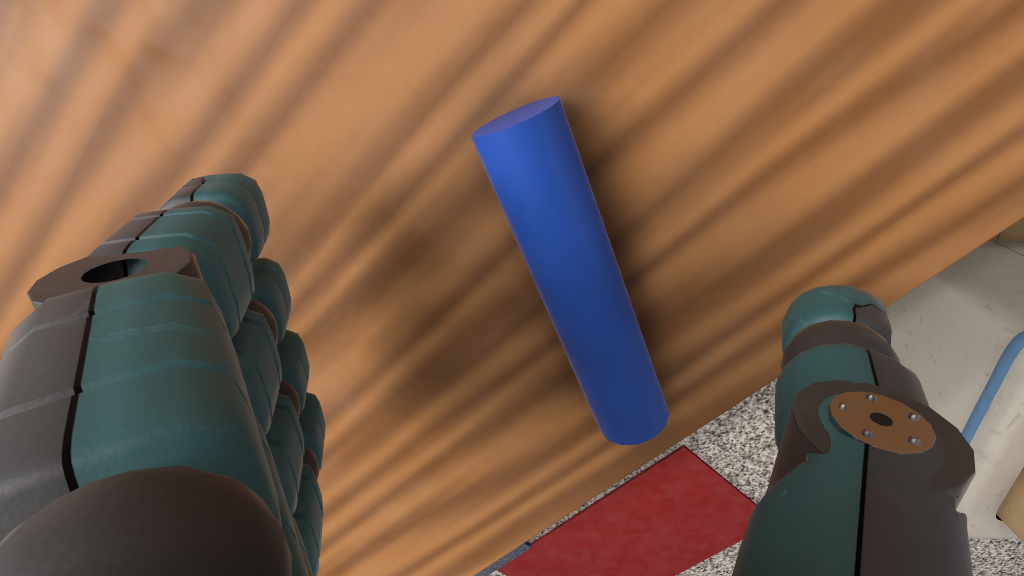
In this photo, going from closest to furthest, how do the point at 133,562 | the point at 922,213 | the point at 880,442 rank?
the point at 133,562 < the point at 880,442 < the point at 922,213

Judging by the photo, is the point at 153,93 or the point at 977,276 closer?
the point at 153,93

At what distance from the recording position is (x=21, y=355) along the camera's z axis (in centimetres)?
6.5

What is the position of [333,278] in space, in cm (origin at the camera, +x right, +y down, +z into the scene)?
(-7.6, -0.4, 21.7)

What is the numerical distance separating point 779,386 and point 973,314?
1.795 feet

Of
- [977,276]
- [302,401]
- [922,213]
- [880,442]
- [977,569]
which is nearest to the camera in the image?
[880,442]

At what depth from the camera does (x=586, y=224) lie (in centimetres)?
17.2

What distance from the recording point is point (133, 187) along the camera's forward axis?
0.658 ft

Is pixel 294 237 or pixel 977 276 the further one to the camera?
pixel 977 276

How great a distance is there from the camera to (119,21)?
172mm

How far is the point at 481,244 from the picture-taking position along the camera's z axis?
0.207 m

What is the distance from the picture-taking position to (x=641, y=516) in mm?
1573

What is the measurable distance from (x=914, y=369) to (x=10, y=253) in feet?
2.584

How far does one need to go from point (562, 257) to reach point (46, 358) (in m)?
0.135

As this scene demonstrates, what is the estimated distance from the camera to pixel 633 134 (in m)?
0.185

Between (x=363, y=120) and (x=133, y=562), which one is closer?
(x=133, y=562)

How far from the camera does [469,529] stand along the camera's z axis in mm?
293

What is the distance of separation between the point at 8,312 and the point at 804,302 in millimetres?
329

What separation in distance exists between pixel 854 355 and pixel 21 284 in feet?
1.040

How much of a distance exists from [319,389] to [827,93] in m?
0.244

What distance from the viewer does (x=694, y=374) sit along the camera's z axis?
9.26 inches

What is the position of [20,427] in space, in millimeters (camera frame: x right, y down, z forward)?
(-51, 14, 53)

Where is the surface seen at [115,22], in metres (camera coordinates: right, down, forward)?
(-0.135, -0.090, 0.173)
